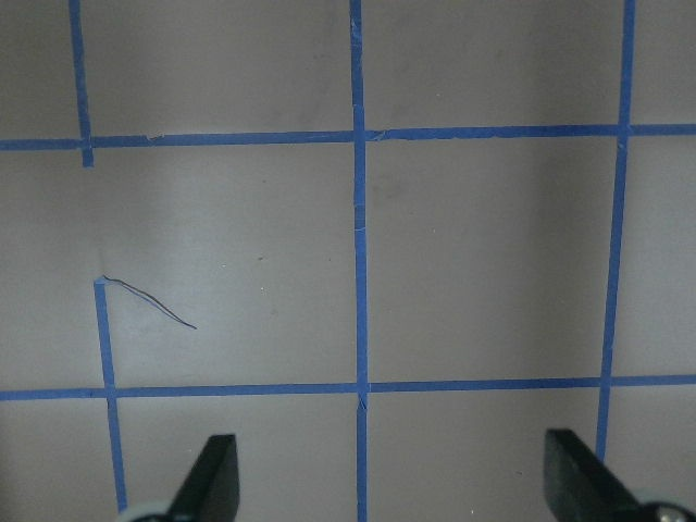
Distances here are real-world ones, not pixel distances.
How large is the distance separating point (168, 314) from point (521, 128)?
371mm

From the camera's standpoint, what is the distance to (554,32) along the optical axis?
442 millimetres

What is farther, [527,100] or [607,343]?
[607,343]

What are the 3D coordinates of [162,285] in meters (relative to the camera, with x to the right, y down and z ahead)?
(-0.177, 0.023, 0.478)

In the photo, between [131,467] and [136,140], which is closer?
[136,140]

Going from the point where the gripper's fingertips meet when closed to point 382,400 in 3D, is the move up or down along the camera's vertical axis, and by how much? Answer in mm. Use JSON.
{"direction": "down", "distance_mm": 80}

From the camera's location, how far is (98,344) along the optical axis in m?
0.487

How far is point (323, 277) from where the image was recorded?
478 mm

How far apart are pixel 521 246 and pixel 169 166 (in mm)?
333

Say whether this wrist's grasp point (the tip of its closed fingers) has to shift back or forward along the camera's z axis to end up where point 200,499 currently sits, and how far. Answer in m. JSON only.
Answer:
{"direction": "back", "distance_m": 0.048}

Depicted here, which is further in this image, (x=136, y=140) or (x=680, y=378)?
(x=680, y=378)

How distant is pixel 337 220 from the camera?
0.469m

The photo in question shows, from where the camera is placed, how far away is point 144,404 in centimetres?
49.8

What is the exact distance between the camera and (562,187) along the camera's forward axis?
0.465 metres

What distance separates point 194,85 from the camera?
44.8 cm

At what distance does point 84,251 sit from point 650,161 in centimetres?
53.0

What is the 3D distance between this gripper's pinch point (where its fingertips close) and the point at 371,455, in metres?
0.375

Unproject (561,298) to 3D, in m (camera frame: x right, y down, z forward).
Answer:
(0.201, 0.036, 0.482)

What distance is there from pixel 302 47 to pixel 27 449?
0.476m

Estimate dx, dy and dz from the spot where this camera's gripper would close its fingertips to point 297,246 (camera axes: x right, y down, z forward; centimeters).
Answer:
(-6.1, -7.1, 31.2)

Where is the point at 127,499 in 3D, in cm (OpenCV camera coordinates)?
(-22.8, 24.4, 51.6)

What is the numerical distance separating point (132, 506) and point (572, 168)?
547mm

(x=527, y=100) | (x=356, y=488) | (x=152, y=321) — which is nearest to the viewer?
(x=527, y=100)

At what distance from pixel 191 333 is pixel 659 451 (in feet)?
1.584

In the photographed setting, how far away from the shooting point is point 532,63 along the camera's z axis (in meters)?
0.446

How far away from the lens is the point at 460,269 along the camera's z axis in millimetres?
477

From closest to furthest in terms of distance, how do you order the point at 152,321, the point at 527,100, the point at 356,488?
the point at 527,100 → the point at 152,321 → the point at 356,488
